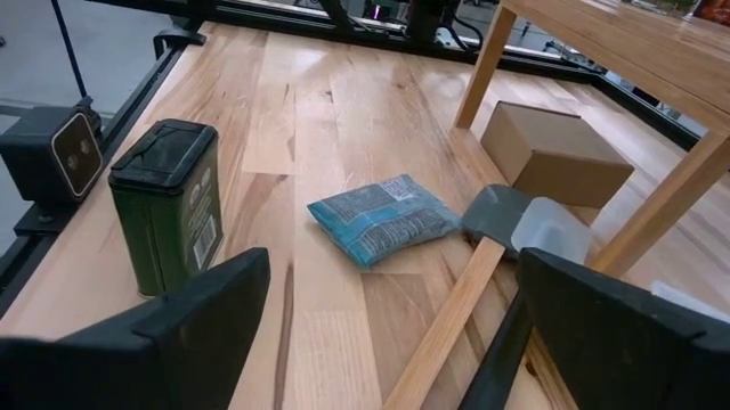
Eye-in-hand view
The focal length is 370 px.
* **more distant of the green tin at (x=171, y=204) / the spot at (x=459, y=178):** The spot at (x=459, y=178)
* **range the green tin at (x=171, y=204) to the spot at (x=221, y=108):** 24.0 centimetres
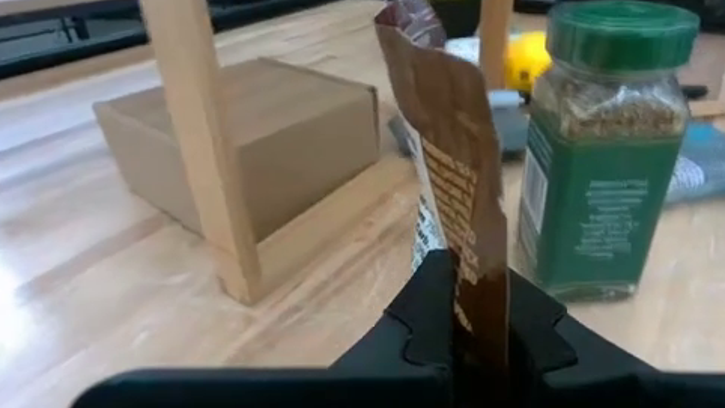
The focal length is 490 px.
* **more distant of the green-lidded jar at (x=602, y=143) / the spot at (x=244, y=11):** The spot at (x=244, y=11)
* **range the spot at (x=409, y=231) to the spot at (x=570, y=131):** 10.7 centimetres
